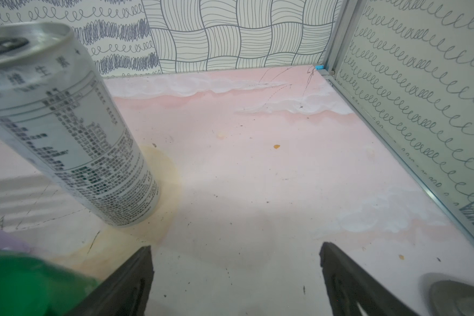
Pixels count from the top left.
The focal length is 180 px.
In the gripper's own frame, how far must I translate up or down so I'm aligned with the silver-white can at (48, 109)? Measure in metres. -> Up: 0.066 metres
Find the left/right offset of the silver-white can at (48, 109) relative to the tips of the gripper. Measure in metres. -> Left: 0.089 metres
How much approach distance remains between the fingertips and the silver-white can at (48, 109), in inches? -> Approximately 0.8 inches
